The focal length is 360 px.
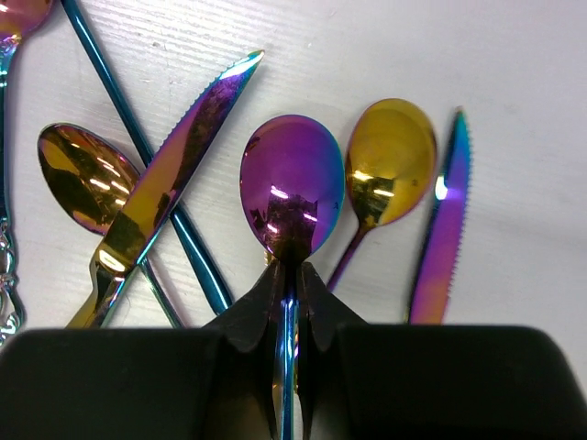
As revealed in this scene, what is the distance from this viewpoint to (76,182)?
0.460ft

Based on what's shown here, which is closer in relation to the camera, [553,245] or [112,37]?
[112,37]

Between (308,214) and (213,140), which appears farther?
(213,140)

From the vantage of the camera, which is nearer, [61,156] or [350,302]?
[61,156]

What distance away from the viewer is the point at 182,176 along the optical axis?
0.149 metres

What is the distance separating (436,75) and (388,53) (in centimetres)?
2.3

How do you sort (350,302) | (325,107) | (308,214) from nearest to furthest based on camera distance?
(308,214)
(325,107)
(350,302)

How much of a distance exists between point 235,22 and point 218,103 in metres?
0.034

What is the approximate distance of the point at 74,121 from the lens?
5.91 inches

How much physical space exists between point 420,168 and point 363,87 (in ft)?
0.136

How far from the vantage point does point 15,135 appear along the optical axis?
5.91 inches

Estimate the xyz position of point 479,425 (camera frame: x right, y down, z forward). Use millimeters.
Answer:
(15, 17, 28)

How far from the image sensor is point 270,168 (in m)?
0.133

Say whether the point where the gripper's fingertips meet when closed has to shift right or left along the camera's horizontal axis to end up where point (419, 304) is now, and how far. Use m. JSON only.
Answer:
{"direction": "right", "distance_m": 0.062}

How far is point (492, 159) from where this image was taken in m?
0.161

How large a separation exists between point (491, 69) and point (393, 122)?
5.0 cm

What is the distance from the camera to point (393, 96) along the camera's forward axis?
6.03 inches

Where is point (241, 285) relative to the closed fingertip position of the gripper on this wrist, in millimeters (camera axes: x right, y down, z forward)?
(-23, 11, 21)

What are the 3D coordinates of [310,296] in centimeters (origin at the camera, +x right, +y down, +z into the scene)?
(0.6, 2.2, 10.2)

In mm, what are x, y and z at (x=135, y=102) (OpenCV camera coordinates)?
(-64, -48, 149)

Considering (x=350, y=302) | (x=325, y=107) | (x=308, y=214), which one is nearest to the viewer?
(x=308, y=214)

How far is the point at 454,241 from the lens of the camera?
167 millimetres

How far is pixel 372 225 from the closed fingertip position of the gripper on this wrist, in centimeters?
4.0

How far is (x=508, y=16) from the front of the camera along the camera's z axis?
148 millimetres

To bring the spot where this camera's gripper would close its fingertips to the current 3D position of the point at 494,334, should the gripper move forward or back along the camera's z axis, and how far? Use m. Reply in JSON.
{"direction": "back", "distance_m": 0.116}

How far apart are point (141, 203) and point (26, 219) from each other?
5.6cm

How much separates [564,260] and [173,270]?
7.39 inches
